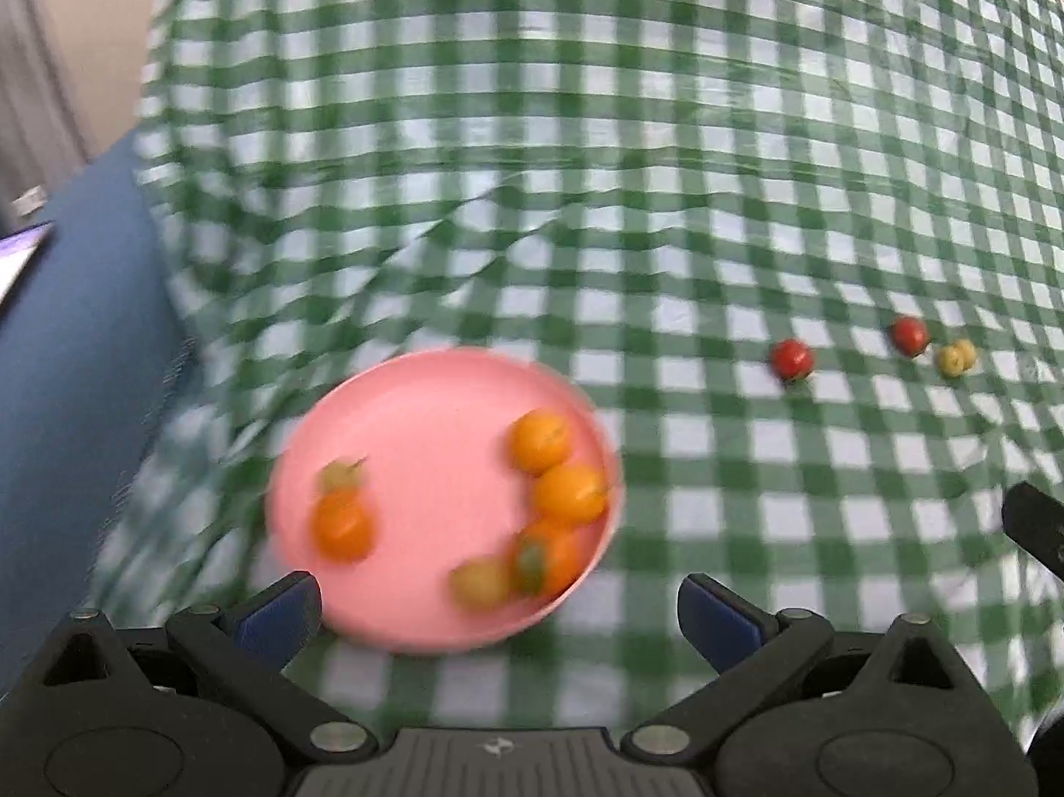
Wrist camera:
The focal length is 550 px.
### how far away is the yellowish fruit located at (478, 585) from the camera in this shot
~27.1 cm

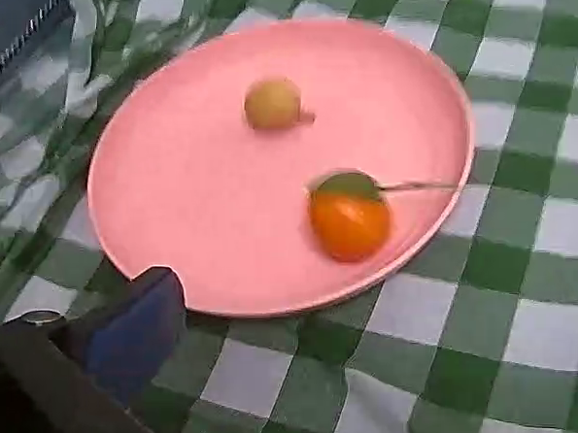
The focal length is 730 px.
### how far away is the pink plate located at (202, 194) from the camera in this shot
~37.2 cm

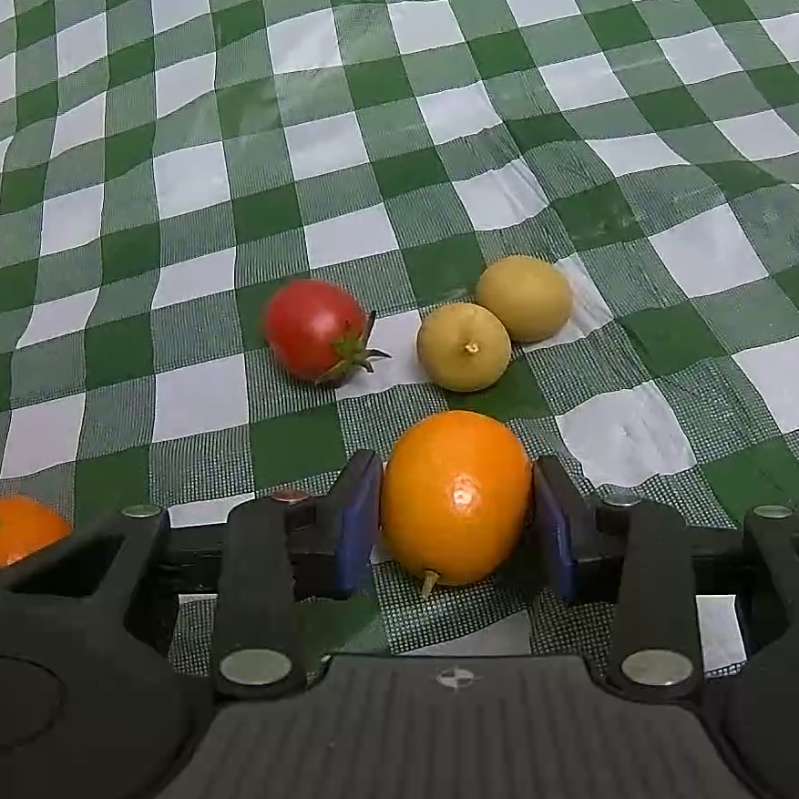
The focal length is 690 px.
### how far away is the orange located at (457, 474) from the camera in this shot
~13.1 cm

